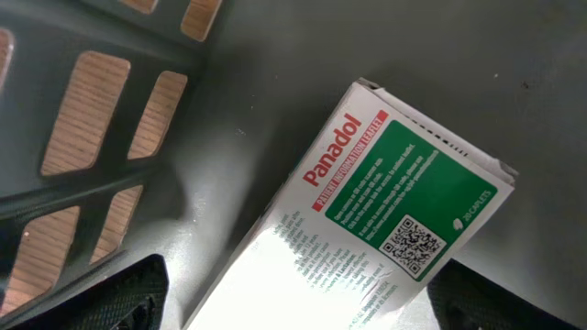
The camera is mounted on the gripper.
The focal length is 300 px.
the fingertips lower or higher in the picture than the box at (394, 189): lower
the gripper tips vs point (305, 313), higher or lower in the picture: higher
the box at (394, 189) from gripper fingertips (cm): 4.1
